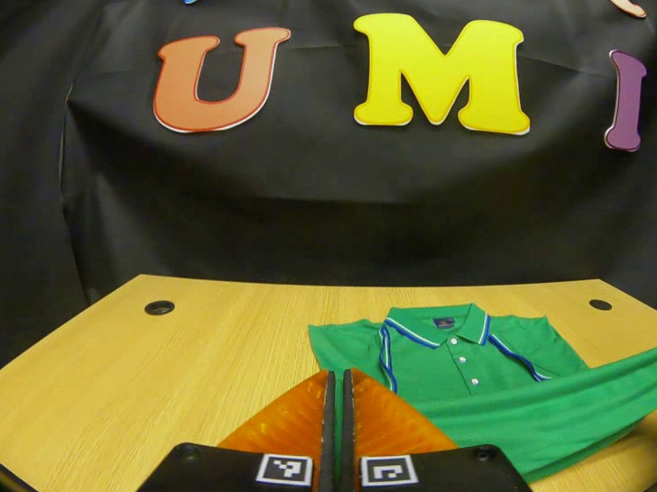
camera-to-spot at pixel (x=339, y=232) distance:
531 millimetres
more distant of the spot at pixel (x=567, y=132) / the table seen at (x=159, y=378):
The spot at pixel (x=567, y=132)
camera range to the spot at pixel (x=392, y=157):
487 millimetres
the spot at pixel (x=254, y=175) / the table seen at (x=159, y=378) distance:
405 millimetres
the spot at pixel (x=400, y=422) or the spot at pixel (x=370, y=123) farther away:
The spot at pixel (x=370, y=123)
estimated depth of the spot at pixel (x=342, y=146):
484 millimetres
